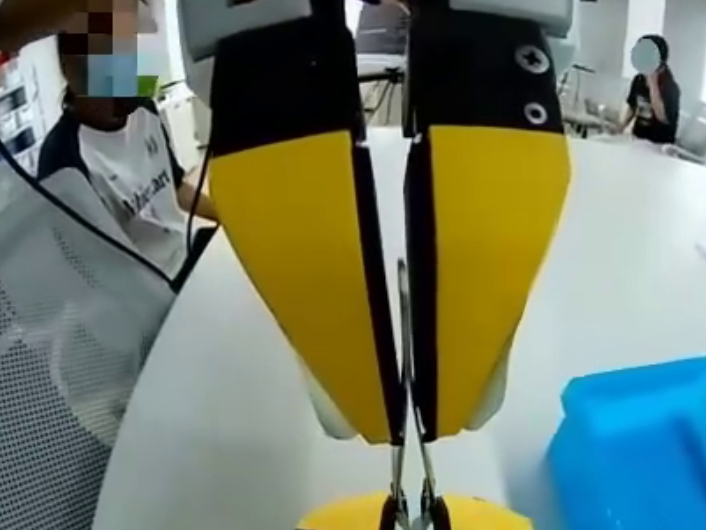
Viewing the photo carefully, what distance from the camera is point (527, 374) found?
20.1 cm

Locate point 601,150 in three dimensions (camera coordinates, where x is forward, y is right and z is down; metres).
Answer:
(0.607, 0.479, -0.256)

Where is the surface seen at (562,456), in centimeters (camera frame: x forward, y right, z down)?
(13.5, 9.5, 8.7)

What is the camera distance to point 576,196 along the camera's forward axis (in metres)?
0.415

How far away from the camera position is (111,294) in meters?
0.251

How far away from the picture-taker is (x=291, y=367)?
22.9cm

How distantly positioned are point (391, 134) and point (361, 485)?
24.55 inches

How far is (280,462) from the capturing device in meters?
0.173

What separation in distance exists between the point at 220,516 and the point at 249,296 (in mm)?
177

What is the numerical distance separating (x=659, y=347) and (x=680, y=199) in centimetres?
41.2

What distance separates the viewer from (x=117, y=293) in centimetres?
25.6

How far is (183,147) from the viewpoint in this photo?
320.9cm

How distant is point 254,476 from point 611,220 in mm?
435

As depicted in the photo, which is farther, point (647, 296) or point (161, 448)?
point (647, 296)

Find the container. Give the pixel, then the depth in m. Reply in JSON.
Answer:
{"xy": [680, 506], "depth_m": 0.105}

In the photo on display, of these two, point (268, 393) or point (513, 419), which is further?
point (268, 393)

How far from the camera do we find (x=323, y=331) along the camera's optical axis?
0.166 feet

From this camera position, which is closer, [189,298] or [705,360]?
[705,360]

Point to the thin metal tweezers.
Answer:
(425, 472)
